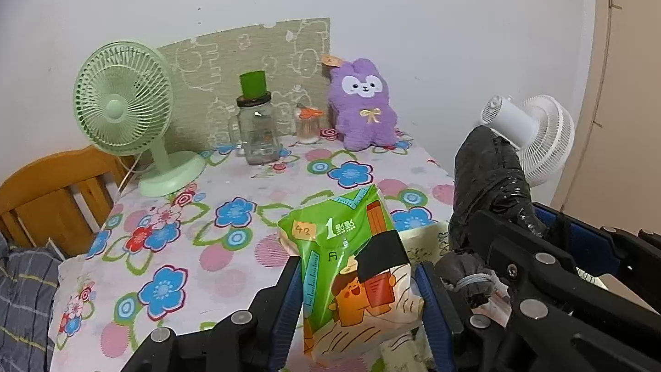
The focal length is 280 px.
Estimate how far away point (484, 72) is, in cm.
75.5
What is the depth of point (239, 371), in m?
0.054
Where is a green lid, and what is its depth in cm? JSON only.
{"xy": [252, 81], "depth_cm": 48.4}
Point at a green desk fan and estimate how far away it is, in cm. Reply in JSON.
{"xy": [130, 79], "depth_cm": 31.8}
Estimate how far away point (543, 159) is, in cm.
62.5
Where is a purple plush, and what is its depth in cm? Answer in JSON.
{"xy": [359, 92], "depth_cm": 58.6}
